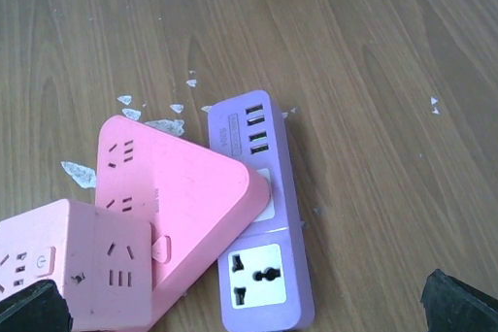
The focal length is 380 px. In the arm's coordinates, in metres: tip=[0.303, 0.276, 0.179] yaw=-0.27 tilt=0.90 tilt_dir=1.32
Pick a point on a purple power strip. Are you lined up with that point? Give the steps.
Purple power strip: pixel (272, 234)
Spot straight below the gripper: (253, 326)
Gap right in the picture: about 0.012 m
Gap up in the picture: about 0.051 m
Picture right, in the arm's axes = (cos(yaw), sin(yaw)) = (cos(-0.27), sin(-0.27)) = (0.964, -0.267)
Picture up, in the arm's axes = (-sin(yaw), cos(yaw)) = (0.267, 0.964)
Move = gap right * picture right + gap up * picture up = 0.012 * (0.964, -0.267) + 0.051 * (0.267, 0.964) = (0.025, 0.046) m
Target = tip + move = (0.303, 0.276) + (0.025, 0.046) = (0.328, 0.322) m
Distance to move = sqrt(0.025^2 + 0.046^2) = 0.052 m
Lined up (within 0.02 m)? 0.052 >= 0.02, so no
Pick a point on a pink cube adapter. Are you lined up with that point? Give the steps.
Pink cube adapter: pixel (68, 264)
Spot straight below the gripper: (253, 326)
Gap right in the picture: about -0.082 m
Gap up in the picture: about 0.023 m
Picture right, in the arm's axes = (cos(yaw), sin(yaw)) = (cos(-0.27), sin(-0.27)) = (0.964, -0.267)
Picture up, in the arm's axes = (-sin(yaw), cos(yaw)) = (0.267, 0.964)
Move = gap right * picture right + gap up * picture up = -0.082 * (0.964, -0.267) + 0.023 * (0.267, 0.964) = (-0.073, 0.044) m
Target = tip + move = (0.303, 0.276) + (-0.073, 0.044) = (0.230, 0.320) m
Distance to move = sqrt((-0.073)^2 + 0.044^2) = 0.085 m
Lined up (within 0.02 m)? 0.085 >= 0.02, so no
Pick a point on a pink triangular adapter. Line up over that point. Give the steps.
Pink triangular adapter: pixel (171, 192)
Spot straight below the gripper: (253, 326)
Gap right in the picture: about -0.049 m
Gap up in the picture: about 0.076 m
Picture right, in the arm's axes = (cos(yaw), sin(yaw)) = (cos(-0.27), sin(-0.27)) = (0.964, -0.267)
Picture up, in the arm's axes = (-sin(yaw), cos(yaw)) = (0.267, 0.964)
Move = gap right * picture right + gap up * picture up = -0.049 * (0.964, -0.267) + 0.076 * (0.267, 0.964) = (-0.027, 0.086) m
Target = tip + move = (0.303, 0.276) + (-0.027, 0.086) = (0.276, 0.362) m
Distance to move = sqrt((-0.027)^2 + 0.086^2) = 0.090 m
Lined up already (within 0.02 m)? 0.090 >= 0.02, so no
